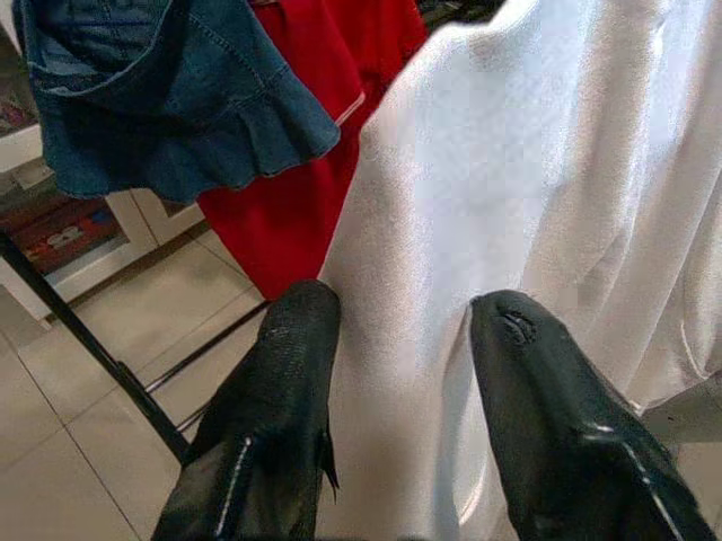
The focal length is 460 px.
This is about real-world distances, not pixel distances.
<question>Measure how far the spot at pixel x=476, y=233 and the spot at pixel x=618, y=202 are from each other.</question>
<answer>4.1 centimetres</answer>
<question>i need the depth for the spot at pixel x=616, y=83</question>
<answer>10.1 centimetres</answer>
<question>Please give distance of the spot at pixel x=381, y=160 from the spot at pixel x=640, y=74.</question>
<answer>6.5 centimetres</answer>
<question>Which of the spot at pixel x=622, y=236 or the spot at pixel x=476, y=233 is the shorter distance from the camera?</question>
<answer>The spot at pixel x=476, y=233</answer>
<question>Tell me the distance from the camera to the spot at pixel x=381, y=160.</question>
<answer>7.9 centimetres</answer>
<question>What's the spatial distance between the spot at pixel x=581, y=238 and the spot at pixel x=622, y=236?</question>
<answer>1.2 centimetres</answer>
